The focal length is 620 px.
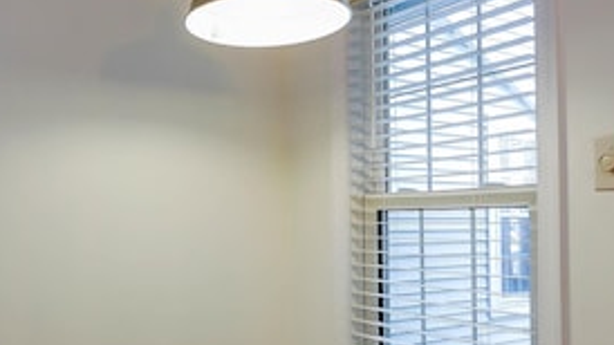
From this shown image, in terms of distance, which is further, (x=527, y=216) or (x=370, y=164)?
(x=370, y=164)

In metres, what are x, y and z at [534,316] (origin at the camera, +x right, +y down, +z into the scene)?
(0.58, 0.39, 1.79)

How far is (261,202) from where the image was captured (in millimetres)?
2464

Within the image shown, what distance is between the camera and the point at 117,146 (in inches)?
82.2

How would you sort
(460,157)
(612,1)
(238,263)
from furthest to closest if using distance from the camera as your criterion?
1. (238,263)
2. (460,157)
3. (612,1)

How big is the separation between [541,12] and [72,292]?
1.56 meters

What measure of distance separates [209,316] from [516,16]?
4.47 feet

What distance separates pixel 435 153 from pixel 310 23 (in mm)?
672

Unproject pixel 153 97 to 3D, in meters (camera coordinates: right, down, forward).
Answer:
(-0.56, -0.27, 2.20)

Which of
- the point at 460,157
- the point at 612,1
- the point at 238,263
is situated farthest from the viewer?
the point at 238,263

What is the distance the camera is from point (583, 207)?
1691mm

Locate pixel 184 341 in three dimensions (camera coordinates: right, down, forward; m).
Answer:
(-0.45, 0.62, 2.19)

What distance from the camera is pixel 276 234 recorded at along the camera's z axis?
250cm

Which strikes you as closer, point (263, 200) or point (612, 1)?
point (612, 1)

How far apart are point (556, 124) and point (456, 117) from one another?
35cm

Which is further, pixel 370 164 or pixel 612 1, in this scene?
pixel 370 164

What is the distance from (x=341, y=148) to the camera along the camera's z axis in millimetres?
2339

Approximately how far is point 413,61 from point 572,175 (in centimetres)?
67

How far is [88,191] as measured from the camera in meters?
2.00

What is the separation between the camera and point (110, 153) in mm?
2069

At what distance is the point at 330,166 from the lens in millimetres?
2372

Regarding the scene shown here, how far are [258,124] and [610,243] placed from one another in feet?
4.23

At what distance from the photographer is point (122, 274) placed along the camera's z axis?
206cm
